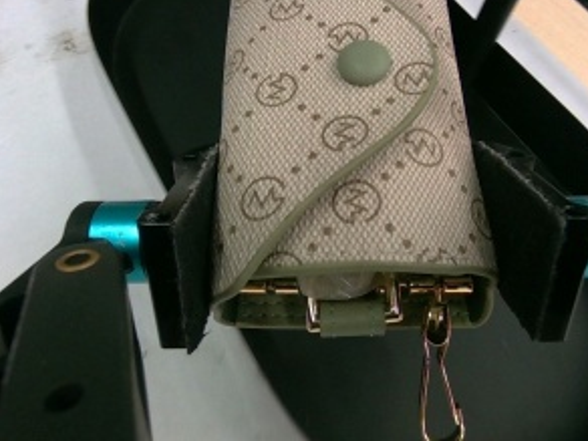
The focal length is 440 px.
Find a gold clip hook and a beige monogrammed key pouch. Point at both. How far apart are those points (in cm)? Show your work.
Gold clip hook: pixel (437, 325), depth ≈ 8.9 cm
Beige monogrammed key pouch: pixel (351, 204), depth ≈ 8.2 cm
Gap across the image ≈ 3.1 cm
Depth gap = 8.9 - 8.2 = 0.7 cm
Total distance = sqrt(gap across the image^2 + depth gap^2) = sqrt(3.1^2 + 0.7^2) = 3.2 cm
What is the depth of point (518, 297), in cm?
8.2
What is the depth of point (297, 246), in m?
0.080
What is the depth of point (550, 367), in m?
0.157
